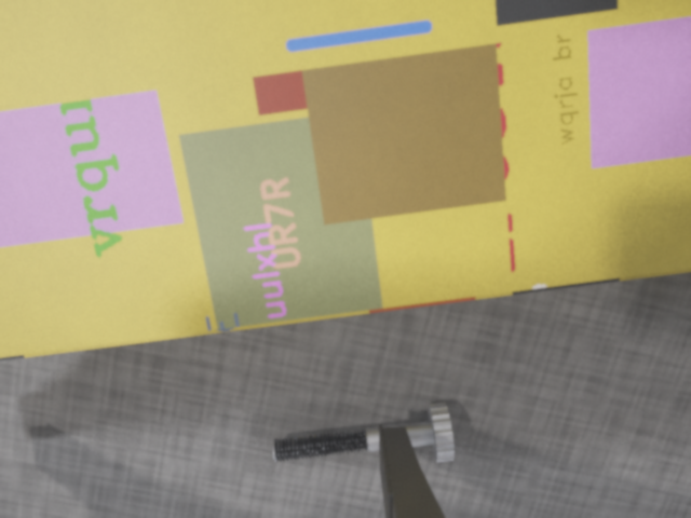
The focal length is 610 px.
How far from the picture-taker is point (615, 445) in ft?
0.452

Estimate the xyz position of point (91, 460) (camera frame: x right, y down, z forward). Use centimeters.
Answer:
(-5.7, 4.5, 13.7)

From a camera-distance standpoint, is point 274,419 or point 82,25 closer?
point 82,25

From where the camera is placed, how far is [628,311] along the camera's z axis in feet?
0.424

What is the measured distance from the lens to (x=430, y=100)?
0.100 m

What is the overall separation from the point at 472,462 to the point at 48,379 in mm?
95

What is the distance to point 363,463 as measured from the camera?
138mm

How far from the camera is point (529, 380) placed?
0.437 ft

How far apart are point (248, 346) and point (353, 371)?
0.076 feet

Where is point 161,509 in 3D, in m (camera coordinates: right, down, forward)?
(-0.042, 0.058, 0.140)

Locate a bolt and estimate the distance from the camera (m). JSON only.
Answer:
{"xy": [341, 442], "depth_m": 0.128}

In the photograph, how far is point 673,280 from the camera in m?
0.128

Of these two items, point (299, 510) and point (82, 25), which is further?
point (299, 510)

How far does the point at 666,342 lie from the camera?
0.131 meters

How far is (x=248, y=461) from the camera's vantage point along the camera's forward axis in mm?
138

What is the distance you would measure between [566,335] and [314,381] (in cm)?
5.5

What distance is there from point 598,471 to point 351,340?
2.56 inches
